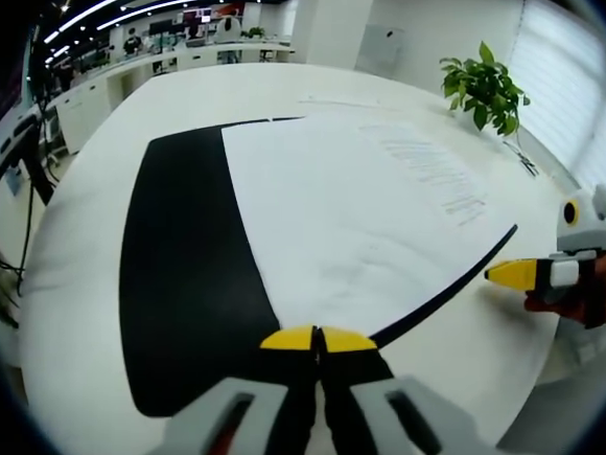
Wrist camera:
Prompt: Could you estimate how much farther the spot at (x=380, y=46) is from the camera than the spot at (x=435, y=295) in inches?
Response: 84

Prompt: What distance separates the spot at (x=399, y=209) from the spot at (x=323, y=211) in inches?
Response: 3

Prompt: What's the depth to the spot at (x=399, y=43) in inches?
Response: 79

Prompt: How far off is the spot at (x=141, y=159) from whoever took this picture in inches?
Response: 8

Prompt: How far is the spot at (x=399, y=209) from where the picture was taken in inches?
Response: 8

Prompt: Taking 10in as the threshold, is the spot at (x=149, y=336) beyond it from the camera? (Y/N)
Response: N

